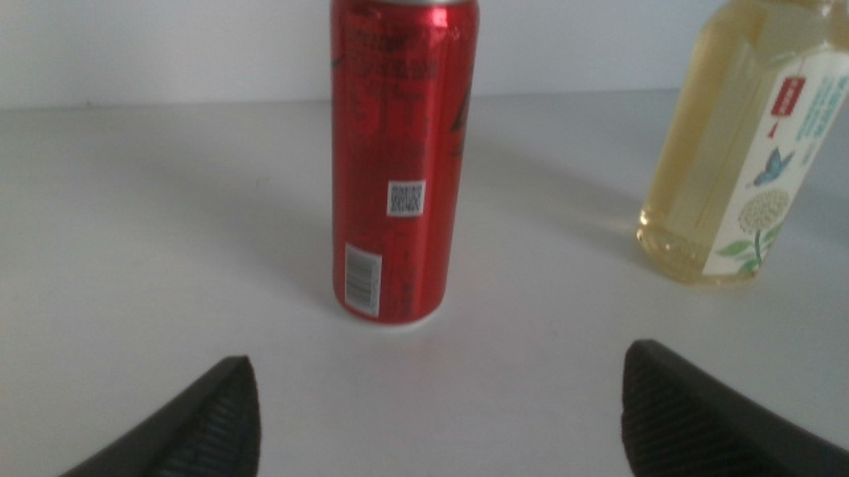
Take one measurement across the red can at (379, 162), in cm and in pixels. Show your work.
Physical span ≈ 5.1 cm
Opposite edges: (333, 162), (460, 162)
Span in the image = 460 - 333 = 127 px
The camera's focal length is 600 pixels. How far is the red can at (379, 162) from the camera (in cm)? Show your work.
Distance = focal length * physical span / span in the image = 600 * 5.1 / 127 = 24.1 cm
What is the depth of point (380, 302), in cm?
27.0
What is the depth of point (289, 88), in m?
0.50
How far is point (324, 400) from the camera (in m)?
0.25
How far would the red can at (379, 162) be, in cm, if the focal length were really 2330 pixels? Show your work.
Distance = focal length * physical span / span in the image = 2330 * 5.1 / 127 = 93.6 cm
